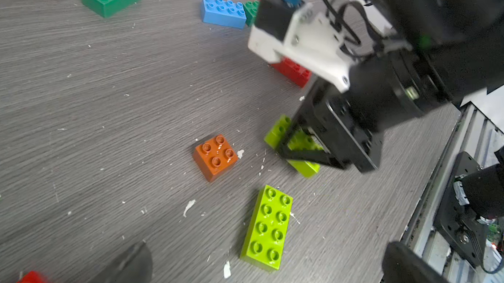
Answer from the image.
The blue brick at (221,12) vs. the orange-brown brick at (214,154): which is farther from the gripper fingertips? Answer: The blue brick.
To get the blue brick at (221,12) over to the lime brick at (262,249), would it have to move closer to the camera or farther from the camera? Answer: Closer.
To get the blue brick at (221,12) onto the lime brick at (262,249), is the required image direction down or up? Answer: Down.
